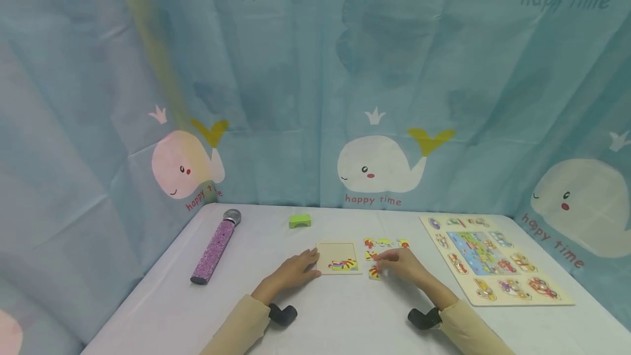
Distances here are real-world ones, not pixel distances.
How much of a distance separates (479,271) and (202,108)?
81.7 centimetres

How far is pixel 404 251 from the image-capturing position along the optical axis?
0.509 m

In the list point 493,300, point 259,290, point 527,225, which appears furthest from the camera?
point 527,225

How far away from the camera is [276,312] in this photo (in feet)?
1.389

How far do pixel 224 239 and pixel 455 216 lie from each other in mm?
693

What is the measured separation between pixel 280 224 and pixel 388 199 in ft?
1.163

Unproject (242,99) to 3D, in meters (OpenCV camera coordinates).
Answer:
(-0.198, -0.217, 0.573)

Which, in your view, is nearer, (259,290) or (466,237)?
(259,290)

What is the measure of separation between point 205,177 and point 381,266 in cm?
60.9

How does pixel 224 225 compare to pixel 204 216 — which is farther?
pixel 204 216

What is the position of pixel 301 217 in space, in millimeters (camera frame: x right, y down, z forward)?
(-59, 133, 682)

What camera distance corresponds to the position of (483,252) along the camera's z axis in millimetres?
605

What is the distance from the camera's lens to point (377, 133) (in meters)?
0.613

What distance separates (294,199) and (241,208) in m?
0.177

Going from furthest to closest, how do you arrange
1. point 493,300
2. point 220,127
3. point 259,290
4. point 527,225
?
point 527,225 → point 220,127 → point 493,300 → point 259,290

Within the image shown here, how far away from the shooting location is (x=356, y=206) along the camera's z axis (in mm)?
759

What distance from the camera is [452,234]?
660 mm

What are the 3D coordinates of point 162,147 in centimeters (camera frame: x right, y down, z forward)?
(-40.3, -8.4, 57.9)

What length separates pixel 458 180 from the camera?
2.253 ft

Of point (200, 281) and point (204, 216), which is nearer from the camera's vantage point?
point (200, 281)

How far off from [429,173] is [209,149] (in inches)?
25.13

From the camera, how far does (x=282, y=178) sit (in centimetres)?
69.9

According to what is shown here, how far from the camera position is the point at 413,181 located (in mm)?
691
